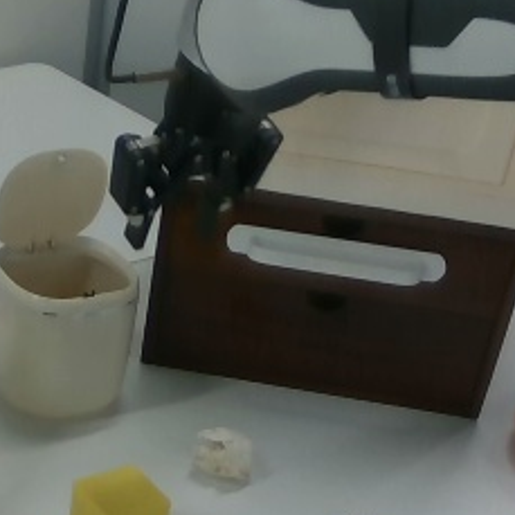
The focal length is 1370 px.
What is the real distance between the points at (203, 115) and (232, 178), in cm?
9.4
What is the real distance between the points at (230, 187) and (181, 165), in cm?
6.7
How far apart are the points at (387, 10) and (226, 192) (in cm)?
35.6
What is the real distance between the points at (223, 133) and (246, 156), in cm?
9.8
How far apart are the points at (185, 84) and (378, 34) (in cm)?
25.8
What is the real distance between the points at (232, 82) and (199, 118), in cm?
17.1
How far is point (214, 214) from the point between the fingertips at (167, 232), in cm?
4.1
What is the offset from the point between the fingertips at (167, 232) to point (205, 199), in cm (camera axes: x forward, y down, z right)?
-0.6, -2.7, 3.0
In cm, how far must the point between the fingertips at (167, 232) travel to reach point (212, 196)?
4.7
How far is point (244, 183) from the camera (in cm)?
109.1
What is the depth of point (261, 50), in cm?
79.1
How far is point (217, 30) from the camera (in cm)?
80.9
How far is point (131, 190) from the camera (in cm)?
103.4
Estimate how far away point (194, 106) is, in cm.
98.6
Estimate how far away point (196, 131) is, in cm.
99.7
